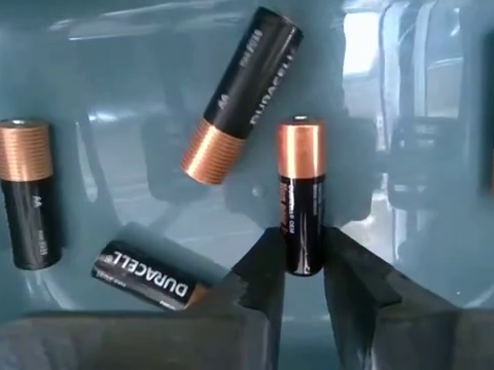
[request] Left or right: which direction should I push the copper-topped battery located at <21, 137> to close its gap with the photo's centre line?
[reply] right
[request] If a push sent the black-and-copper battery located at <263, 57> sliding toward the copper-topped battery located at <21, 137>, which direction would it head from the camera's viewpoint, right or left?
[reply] left
